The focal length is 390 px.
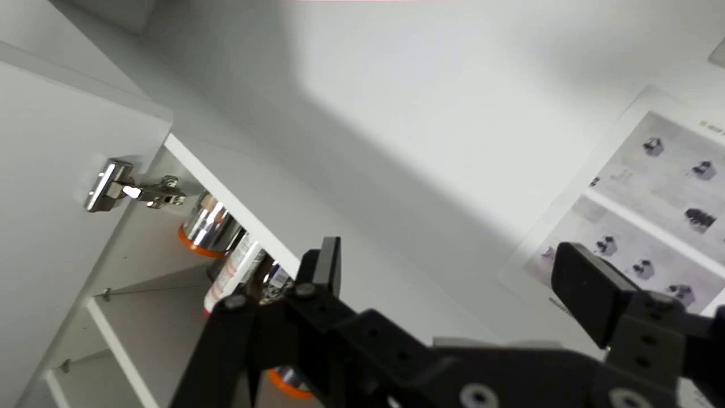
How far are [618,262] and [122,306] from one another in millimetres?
660

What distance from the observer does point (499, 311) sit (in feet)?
1.727

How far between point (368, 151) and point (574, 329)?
15.12 inches

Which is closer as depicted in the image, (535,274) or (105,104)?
(105,104)

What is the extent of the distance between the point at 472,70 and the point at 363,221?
0.928ft

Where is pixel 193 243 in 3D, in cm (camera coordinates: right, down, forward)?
(-22.3, 5.5, 52.9)

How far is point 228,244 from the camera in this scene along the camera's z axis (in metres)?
0.558

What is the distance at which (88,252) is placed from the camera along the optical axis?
0.484 m

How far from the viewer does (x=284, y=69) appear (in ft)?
2.419

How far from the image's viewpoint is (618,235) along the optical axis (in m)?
0.478

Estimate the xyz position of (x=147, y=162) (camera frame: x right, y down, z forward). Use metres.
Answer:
(-0.246, -0.048, 0.457)

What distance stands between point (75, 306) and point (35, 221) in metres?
0.173

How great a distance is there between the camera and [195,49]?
2.819ft

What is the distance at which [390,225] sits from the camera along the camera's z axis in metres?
0.608

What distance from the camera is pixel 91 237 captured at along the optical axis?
18.66 inches

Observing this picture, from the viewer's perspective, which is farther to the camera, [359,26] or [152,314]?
[359,26]

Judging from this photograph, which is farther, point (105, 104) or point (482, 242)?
point (482, 242)

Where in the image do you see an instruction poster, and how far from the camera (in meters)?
[640,221], 0.470 meters
